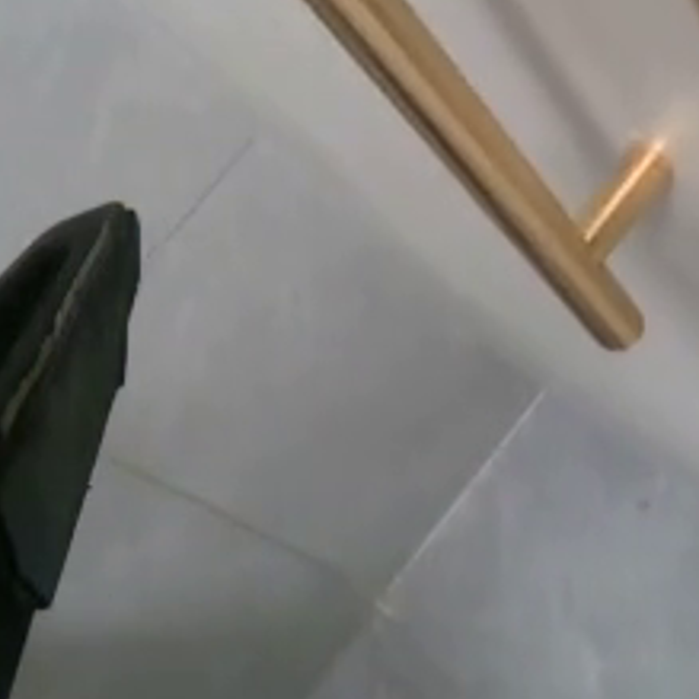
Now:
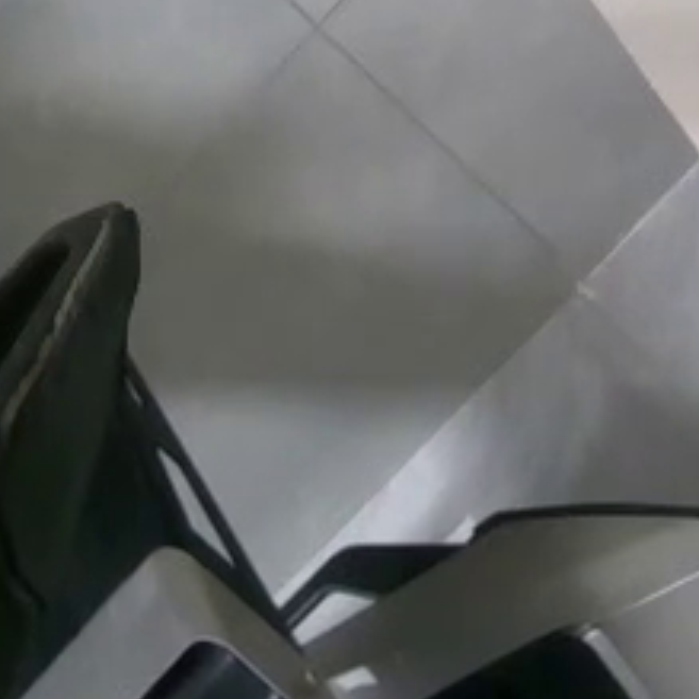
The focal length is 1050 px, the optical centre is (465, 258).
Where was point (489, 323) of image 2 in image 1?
[276, 669]
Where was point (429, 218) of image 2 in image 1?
[184, 580]
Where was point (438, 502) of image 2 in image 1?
out of view
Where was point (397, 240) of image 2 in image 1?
[149, 610]
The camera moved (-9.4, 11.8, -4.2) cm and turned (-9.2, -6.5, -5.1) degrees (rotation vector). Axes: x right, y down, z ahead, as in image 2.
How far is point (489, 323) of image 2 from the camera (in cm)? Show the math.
Same point in image 1: (276, 669)
Lens distortion: small
Without the rotation = (276, 669) rotated by (9.2, 6.5, 5.1) degrees = (377, 468)
Shift in y = 468 - 323 = 145 px
Pixels from centre = 468 - 258 = 210 px
Depth = (focal length · move down - pixels from centre · move ahead) / shift = (1050 · 11.8 - 210 · (-4.2)) / 145 = (12390 - (-882)) / 145 = 13272 / 145 = 91.5 cm
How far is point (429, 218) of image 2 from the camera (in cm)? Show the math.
Same point in image 1: (184, 580)
Lens distortion: small
Without the rotation = (184, 580) rotated by (9.2, 6.5, 5.1) degrees = (297, 378)
Shift in y = 378 - 218 = 160 px
Pixels from centre = 378 - 258 = 120 px
Depth = (focal length · move down - pixels from centre · move ahead) / shift = (1050 · 11.8 - 120 · (-4.2)) / 160 = (12390 - (-504)) / 160 = 12894 / 160 = 80.6 cm
